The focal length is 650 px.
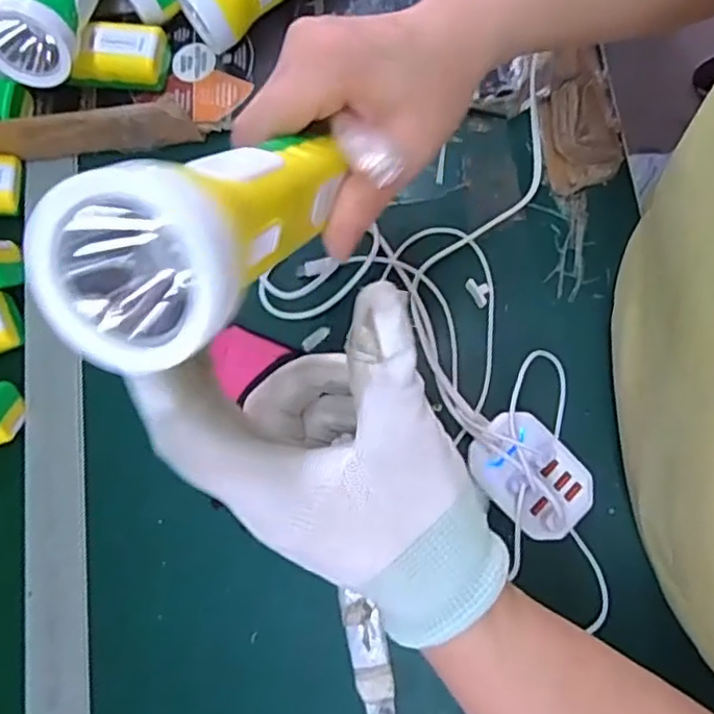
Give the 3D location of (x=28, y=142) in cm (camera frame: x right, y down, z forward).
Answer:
(-23.3, -15.5, 46.8)

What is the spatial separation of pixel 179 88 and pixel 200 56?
0.097ft

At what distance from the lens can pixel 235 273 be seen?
6.62 inches

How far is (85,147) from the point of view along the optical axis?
1.560 ft

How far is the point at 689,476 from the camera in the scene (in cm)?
27.8

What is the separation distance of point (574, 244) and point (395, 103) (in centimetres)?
21.2

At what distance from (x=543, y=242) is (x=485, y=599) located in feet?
0.901

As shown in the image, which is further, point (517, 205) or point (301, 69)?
point (517, 205)

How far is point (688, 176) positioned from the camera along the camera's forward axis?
27.7cm

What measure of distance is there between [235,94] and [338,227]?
0.798 ft

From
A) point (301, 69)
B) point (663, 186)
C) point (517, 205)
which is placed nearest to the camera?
point (301, 69)

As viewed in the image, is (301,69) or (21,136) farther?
(21,136)

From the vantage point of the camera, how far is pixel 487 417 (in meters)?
0.405

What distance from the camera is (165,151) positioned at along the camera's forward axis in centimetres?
47.8

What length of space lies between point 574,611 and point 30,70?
19.03 inches

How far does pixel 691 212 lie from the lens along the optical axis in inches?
10.83

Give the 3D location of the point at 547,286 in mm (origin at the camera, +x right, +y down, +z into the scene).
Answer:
(130, -50, 431)

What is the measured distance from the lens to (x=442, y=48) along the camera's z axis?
0.933 ft

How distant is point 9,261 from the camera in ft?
1.563

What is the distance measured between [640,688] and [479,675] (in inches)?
3.22

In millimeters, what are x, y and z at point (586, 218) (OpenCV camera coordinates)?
(159, -97, 432)

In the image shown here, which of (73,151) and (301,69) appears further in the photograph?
(73,151)

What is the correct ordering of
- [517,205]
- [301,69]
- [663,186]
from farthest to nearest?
[517,205], [663,186], [301,69]
